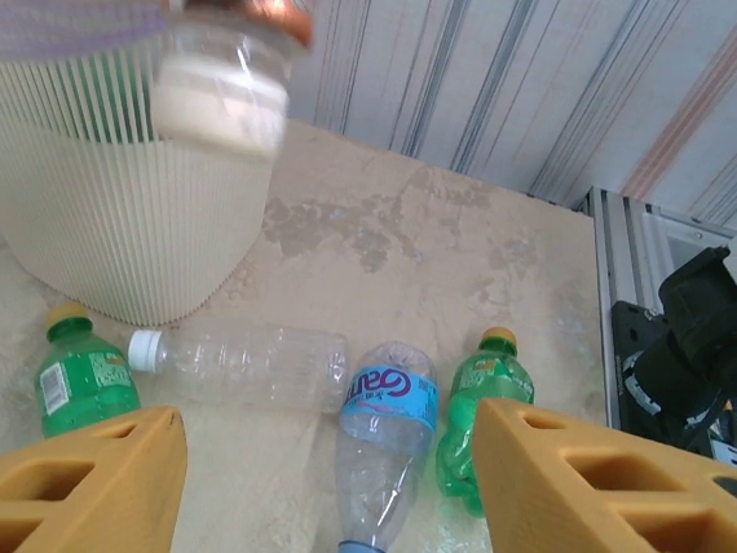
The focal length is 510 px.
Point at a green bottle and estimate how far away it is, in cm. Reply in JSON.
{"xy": [85, 388], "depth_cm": 32.5}
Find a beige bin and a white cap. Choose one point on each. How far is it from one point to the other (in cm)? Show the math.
Beige bin: at (128, 220), depth ≈ 33.6 cm
White cap: at (142, 352), depth ≈ 37.0 cm
Offset in the image plane ≈ 9.6 cm
Depth offset = 37.0 - 33.6 = 3.4 cm
Distance = sqrt(offset in the image plane^2 + depth offset^2) = sqrt(9.6^2 + 3.4^2) = 10.2 cm
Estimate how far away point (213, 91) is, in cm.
11.6
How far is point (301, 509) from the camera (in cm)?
34.8
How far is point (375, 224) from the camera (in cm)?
56.8
